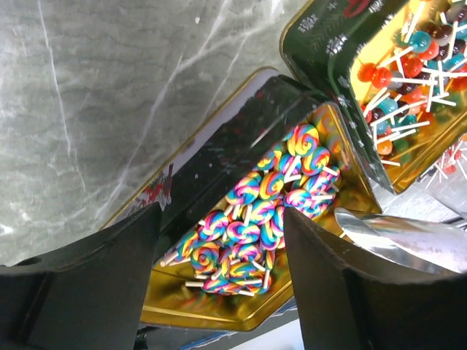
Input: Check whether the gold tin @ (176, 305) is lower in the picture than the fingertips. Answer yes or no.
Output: Yes.
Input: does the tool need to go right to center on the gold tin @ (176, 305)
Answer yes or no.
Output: No.
